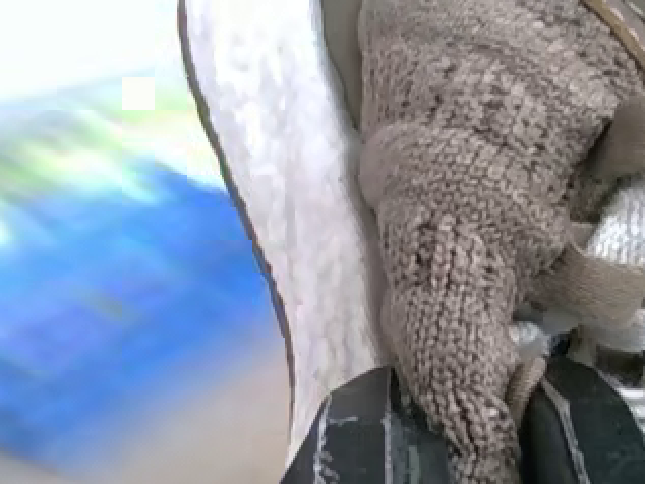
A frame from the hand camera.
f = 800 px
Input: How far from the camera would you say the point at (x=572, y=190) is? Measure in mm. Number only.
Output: 90
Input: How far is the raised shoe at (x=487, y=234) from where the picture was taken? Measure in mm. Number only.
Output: 83
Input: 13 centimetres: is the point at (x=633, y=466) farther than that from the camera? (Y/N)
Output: N
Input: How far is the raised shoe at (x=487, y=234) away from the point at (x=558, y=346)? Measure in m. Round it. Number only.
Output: 0.02
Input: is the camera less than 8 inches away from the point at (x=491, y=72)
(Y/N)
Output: Y
